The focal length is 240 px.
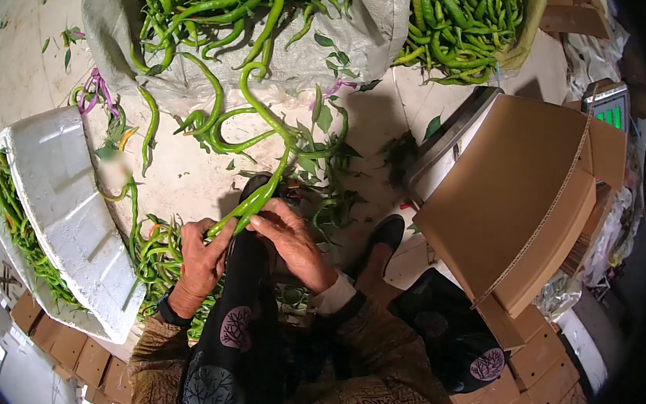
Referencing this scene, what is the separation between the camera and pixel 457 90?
458 millimetres

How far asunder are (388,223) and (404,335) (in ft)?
1.076

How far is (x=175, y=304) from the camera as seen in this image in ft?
1.039

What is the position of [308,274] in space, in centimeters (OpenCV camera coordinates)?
(-1.9, 10.2, 32.3)

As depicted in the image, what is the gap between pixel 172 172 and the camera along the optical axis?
44.0 cm

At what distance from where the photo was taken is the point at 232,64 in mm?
364

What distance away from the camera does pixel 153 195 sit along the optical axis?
1.483 ft

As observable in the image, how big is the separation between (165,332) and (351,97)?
1.797 feet

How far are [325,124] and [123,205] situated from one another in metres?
0.535

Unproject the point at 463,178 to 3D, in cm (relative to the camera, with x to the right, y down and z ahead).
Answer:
(26.8, -3.9, 39.6)

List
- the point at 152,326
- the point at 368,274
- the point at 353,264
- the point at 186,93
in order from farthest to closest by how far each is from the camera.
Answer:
the point at 353,264, the point at 368,274, the point at 186,93, the point at 152,326

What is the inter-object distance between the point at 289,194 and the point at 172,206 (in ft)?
0.918

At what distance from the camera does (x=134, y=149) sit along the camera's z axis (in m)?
0.392

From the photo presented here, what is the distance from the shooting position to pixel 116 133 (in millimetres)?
365

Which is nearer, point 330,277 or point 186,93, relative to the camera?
point 330,277

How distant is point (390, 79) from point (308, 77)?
16.7cm

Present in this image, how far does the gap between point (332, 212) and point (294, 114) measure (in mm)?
222

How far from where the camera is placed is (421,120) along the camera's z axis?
1.564 feet

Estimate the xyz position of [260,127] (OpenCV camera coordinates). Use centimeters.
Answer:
(-11.8, -14.3, 43.0)

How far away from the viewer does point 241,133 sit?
43.1cm

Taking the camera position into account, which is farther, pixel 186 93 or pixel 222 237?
pixel 186 93

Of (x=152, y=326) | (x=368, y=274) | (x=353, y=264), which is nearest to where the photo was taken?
(x=152, y=326)

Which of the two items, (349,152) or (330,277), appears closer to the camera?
(330,277)
